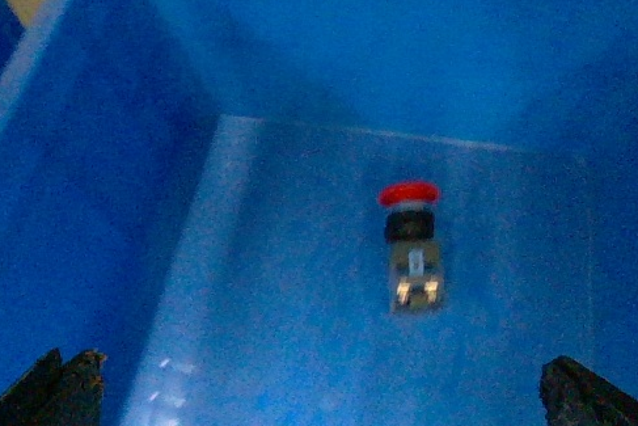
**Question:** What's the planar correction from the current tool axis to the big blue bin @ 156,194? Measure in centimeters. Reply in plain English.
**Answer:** To line the gripper up with the big blue bin @ 156,194 in its own frame, it should move 9.9 cm left and 8.3 cm down.

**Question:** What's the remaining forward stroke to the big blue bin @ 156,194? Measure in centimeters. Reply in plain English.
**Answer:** The forward distance from the fingertips along the tool axis to the big blue bin @ 156,194 is 27.2 cm.

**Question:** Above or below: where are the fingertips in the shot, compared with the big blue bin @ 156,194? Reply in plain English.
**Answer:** The fingertips appear below the big blue bin @ 156,194 in the shot.

